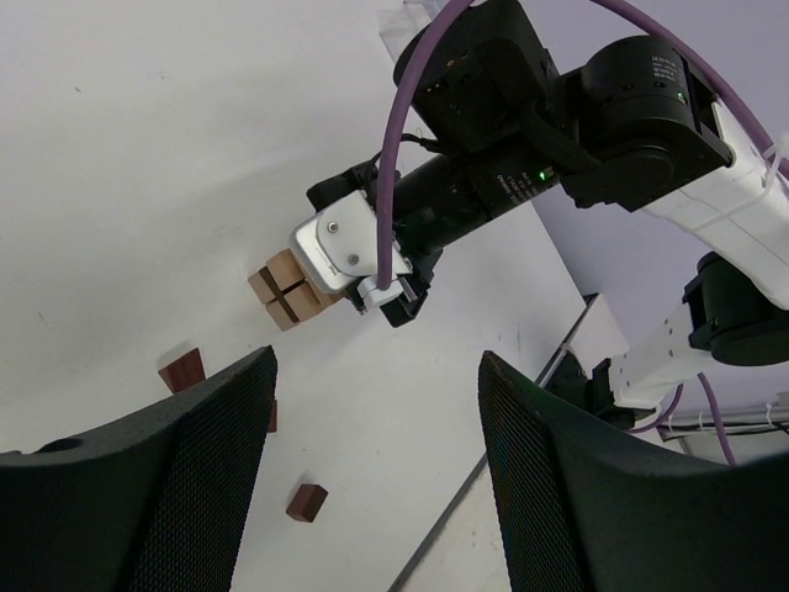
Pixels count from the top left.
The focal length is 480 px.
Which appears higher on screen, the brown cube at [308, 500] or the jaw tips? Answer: the jaw tips
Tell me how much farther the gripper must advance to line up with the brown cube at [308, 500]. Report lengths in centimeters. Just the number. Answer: 5.0
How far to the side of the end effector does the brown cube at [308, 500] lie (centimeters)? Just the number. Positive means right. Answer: -6.9
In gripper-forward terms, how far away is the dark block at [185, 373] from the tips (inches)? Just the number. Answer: 4.8
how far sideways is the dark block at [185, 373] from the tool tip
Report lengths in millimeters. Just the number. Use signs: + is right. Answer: -166
